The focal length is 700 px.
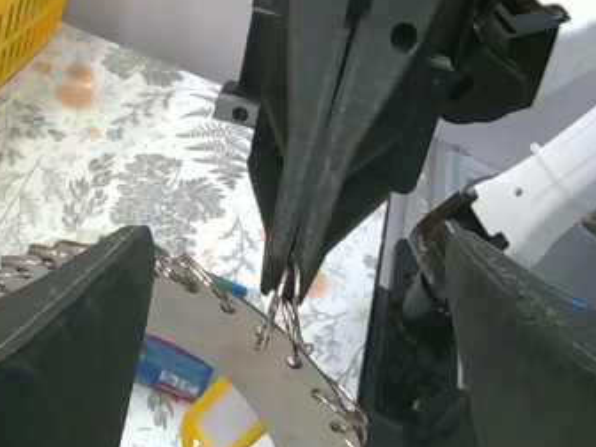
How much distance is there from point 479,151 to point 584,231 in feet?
0.512

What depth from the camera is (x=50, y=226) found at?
59.5 cm

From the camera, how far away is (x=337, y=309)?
63.7 cm

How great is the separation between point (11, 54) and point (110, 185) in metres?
0.162

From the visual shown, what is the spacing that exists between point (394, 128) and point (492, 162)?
2.200 ft

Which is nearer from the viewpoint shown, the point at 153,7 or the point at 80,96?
the point at 80,96

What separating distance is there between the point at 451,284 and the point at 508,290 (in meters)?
0.038

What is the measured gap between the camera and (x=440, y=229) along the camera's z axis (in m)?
0.555

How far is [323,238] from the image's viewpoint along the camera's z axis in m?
0.187

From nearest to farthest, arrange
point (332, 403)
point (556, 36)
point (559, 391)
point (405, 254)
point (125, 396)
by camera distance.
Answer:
point (559, 391) < point (125, 396) < point (332, 403) < point (556, 36) < point (405, 254)

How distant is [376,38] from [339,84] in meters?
0.017

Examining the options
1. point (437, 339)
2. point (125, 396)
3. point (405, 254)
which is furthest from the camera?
point (405, 254)

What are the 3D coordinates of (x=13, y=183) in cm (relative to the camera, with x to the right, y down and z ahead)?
(-25.0, -3.6, 61.1)

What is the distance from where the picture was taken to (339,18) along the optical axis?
7.81 inches

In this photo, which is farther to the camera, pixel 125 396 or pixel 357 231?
pixel 357 231

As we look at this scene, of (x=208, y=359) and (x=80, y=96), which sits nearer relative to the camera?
(x=208, y=359)

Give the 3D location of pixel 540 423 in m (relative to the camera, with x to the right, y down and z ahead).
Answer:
(0.031, 0.025, 0.091)

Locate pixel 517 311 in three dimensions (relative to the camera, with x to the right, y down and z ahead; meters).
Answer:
(0.031, 0.012, 0.100)

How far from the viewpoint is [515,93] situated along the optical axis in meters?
0.338

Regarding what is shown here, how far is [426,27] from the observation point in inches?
7.84

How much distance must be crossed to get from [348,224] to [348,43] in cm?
5.6

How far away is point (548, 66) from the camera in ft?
1.171

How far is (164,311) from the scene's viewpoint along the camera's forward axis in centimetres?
19.2
